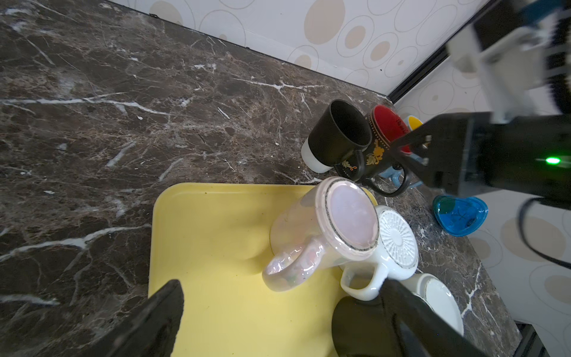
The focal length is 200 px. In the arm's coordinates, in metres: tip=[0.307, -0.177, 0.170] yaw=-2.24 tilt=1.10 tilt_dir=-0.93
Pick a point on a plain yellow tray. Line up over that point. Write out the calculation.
Plain yellow tray: at (216, 247)
Where the gripper would land: (214, 307)
Gap right in the picture: about -0.007 m
Gap up in the picture: about 0.058 m
Picture right, in the arm's axes = (cos(yaw), sin(yaw)) = (cos(-2.24), sin(-2.24)) = (-0.620, -0.784)
Picture up, in the arm's axes = (-sin(yaw), cos(yaw)) = (0.784, -0.620)
Move = gap right * picture right + gap up * picture up = -0.007 * (-0.620, -0.784) + 0.058 * (0.784, -0.620) = (0.050, -0.030) m
Goal = tip + move = (0.307, -0.177) + (0.050, -0.030) = (0.357, -0.207) m
Length of the move = sqrt(0.050^2 + (-0.030)^2) = 0.058 m
Lined up before moving (within 0.02 m)? 0.058 >= 0.02, so no
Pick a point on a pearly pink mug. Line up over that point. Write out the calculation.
Pearly pink mug: at (348, 216)
Where the gripper would land: (214, 307)
Gap right in the picture: about 0.098 m
Gap up in the picture: about 0.070 m
Picture right, in the arm's axes = (cos(yaw), sin(yaw)) = (cos(-2.24), sin(-2.24)) = (-0.620, -0.784)
Picture up, in the arm's axes = (-sin(yaw), cos(yaw)) = (0.784, -0.620)
Move = gap right * picture right + gap up * picture up = 0.098 * (-0.620, -0.784) + 0.070 * (0.784, -0.620) = (-0.006, -0.120) m
Goal = tip + move = (0.307, -0.177) + (-0.006, -0.120) = (0.301, -0.297) m
Length of the move = sqrt((-0.006)^2 + (-0.120)^2) = 0.120 m
Lined up before moving (within 0.02 m)? 0.120 >= 0.02, so no
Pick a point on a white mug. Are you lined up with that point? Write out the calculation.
White mug: at (397, 238)
Where the gripper would land: (214, 307)
Gap right in the picture: about 0.211 m
Gap up in the picture: about 0.072 m
Picture right, in the arm's axes = (cos(yaw), sin(yaw)) = (cos(-2.24), sin(-2.24)) = (-0.620, -0.784)
Picture up, in the arm's axes = (-sin(yaw), cos(yaw)) = (0.784, -0.620)
Move = gap right * picture right + gap up * picture up = 0.211 * (-0.620, -0.784) + 0.072 * (0.784, -0.620) = (-0.074, -0.210) m
Goal = tip + move = (0.307, -0.177) + (-0.074, -0.210) = (0.233, -0.387) m
Length of the move = sqrt((-0.074)^2 + (-0.210)^2) = 0.223 m
Lined up (within 0.02 m)? 0.223 >= 0.02, so no
